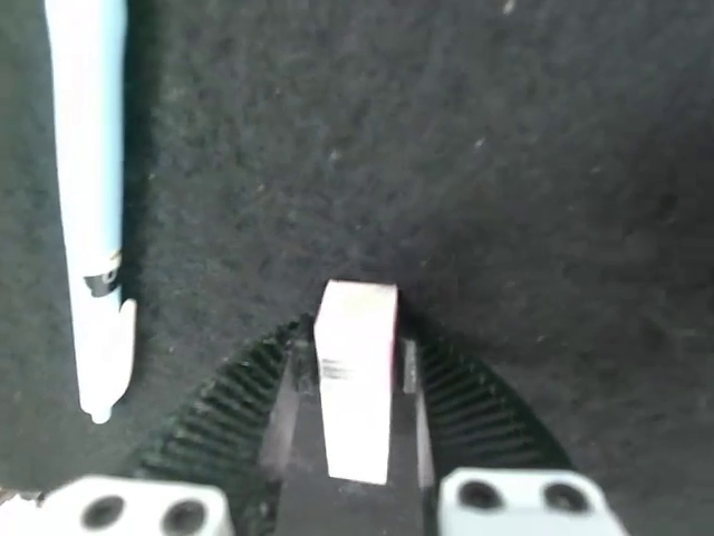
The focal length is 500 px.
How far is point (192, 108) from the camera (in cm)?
9.9
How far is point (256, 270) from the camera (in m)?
0.121
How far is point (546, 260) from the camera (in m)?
0.102
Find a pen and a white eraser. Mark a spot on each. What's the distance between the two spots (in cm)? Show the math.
Pen: pixel (92, 201), depth ~ 10.9 cm
White eraser: pixel (354, 374), depth ~ 12.1 cm
Gap in the image plane ~ 6.9 cm
Depth gap = 12.1 - 10.9 = 1.2 cm
Distance = sqrt(gap in the image plane**2 + depth gap**2) = sqrt(6.9**2 + 1.2**2) = 7.0 cm
